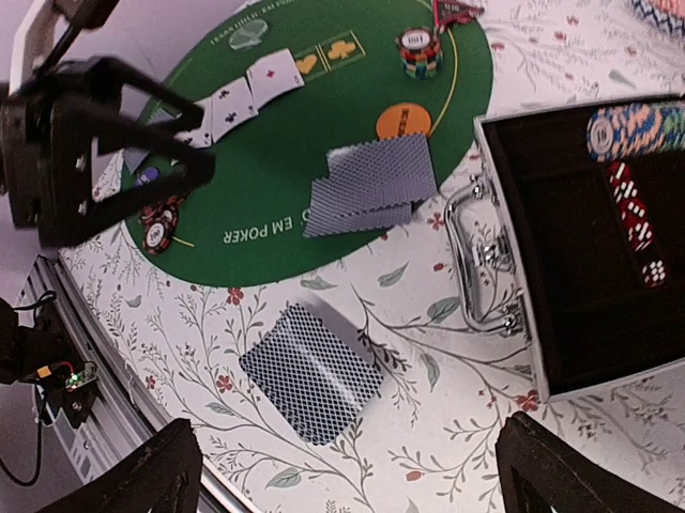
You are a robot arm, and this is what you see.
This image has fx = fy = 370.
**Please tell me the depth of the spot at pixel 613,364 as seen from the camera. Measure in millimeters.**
Estimated at 172 mm.

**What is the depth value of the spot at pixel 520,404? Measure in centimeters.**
The depth is 20.7 cm.

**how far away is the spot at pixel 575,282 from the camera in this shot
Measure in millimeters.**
211 mm from the camera.

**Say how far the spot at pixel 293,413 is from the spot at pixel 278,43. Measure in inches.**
The distance is about 16.8 in.

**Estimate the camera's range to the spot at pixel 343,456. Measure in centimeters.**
Close to 23.1 cm.

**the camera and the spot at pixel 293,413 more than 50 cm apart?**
No.

